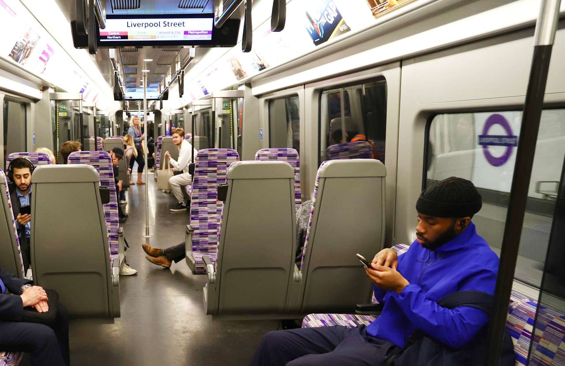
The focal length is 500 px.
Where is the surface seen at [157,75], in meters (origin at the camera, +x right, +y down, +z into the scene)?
(-3.55, -3.08, 14.10)

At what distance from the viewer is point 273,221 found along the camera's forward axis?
116 inches

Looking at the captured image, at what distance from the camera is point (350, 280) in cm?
311

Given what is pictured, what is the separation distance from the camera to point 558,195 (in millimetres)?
1052

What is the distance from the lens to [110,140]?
11.5m

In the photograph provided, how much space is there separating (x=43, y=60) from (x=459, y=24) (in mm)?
6592

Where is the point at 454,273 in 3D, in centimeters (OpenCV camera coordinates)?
(67, 35, 193)

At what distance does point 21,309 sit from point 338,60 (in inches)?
116

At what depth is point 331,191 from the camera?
9.29 ft

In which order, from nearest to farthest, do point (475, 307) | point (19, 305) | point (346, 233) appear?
point (475, 307), point (19, 305), point (346, 233)

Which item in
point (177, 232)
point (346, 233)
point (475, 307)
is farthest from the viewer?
point (177, 232)

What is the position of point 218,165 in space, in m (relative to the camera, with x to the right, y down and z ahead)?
(-0.58, -0.16, 4.49)

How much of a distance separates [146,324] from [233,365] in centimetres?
96

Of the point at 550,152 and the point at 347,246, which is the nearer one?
the point at 550,152

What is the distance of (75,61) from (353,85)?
27.0 ft

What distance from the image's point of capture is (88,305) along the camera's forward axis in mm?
3012

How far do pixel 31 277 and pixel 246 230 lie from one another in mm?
1374

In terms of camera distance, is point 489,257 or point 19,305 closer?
point 489,257

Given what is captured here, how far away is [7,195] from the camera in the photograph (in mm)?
2537

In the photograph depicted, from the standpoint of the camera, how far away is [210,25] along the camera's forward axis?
189 inches

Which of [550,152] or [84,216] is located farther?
[84,216]

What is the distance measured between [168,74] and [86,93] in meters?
2.26

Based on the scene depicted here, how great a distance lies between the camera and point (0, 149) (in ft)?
19.1
